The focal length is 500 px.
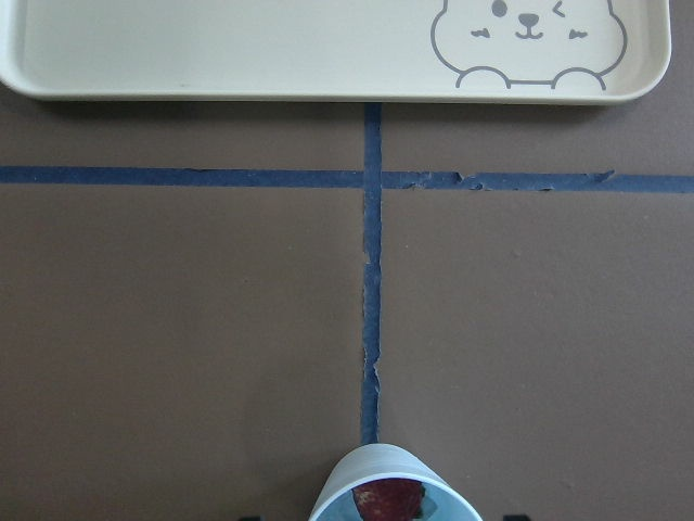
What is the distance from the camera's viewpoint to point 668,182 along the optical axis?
0.932 ft

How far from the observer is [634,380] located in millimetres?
274

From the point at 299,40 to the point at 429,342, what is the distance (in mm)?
185

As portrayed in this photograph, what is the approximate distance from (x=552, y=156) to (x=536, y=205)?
0.097ft

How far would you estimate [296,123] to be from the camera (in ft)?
0.933

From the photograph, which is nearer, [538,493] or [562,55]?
[538,493]

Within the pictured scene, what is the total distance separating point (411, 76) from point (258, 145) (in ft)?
0.312

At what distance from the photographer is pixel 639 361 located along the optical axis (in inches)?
10.84

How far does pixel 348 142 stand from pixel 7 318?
210 mm

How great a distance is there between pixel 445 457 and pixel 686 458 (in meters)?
0.131

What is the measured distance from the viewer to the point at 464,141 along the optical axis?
0.284 meters

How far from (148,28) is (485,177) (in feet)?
0.686

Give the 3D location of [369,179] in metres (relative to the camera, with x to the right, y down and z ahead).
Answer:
(0.012, -0.047, 0.282)

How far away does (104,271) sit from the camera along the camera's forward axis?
276mm

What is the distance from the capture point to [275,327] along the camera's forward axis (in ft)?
0.900

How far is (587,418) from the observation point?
272 mm

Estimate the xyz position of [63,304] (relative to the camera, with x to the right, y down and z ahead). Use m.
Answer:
(-0.155, 0.022, 0.274)

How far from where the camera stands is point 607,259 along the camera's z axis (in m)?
0.280

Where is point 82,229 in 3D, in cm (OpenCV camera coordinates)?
(-14.6, -1.9, 27.8)
